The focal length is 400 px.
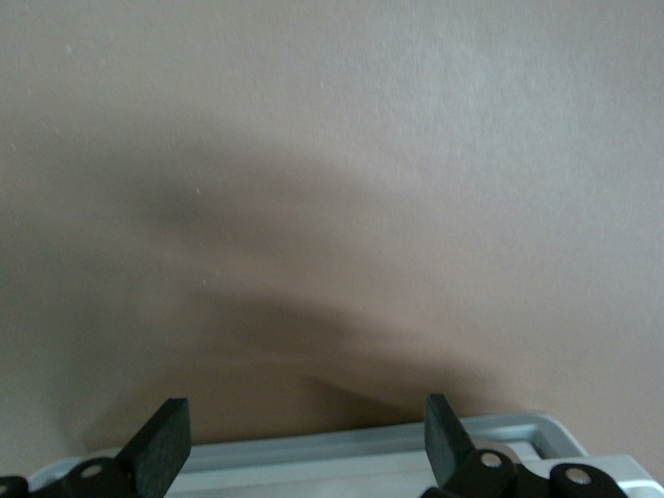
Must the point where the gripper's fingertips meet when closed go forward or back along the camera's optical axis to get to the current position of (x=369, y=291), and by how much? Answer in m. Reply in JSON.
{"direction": "forward", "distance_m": 0.037}

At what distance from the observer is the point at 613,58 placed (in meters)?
0.169

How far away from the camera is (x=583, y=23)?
16.5cm

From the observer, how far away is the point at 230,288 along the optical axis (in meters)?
0.203

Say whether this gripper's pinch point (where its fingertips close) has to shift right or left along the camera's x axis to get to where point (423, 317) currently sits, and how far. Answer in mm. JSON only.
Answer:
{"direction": "right", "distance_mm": 55}

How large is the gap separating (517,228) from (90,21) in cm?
21.0

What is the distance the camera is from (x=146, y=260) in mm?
199

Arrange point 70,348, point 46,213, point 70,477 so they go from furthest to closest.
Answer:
point 70,348 → point 46,213 → point 70,477

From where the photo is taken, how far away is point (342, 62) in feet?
0.563

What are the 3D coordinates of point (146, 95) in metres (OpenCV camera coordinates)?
(-0.084, -0.070, 0.177)

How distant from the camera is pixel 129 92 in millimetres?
177

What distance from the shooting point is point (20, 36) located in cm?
17.1

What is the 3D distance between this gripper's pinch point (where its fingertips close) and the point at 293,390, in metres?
0.057

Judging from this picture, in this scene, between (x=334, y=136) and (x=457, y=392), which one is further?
(x=457, y=392)

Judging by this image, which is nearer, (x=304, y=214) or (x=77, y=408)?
(x=304, y=214)

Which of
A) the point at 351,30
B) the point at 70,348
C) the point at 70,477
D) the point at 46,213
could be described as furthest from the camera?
the point at 70,348

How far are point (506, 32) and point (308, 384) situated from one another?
0.628 ft

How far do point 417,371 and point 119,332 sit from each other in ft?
0.522

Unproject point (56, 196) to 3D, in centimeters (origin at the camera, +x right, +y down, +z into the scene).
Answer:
(-13.4, -2.7, 19.1)

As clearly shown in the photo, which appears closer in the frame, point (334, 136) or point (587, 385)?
point (334, 136)

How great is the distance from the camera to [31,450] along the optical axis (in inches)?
9.27

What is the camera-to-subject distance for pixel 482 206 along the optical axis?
188mm

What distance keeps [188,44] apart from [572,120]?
0.170 metres

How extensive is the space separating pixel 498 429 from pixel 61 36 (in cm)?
27.7

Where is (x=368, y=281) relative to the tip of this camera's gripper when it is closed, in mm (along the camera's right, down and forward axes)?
(27, -48, 35)

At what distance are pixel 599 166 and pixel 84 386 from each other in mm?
286

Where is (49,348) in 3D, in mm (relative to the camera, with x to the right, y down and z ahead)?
(-154, 51, 215)
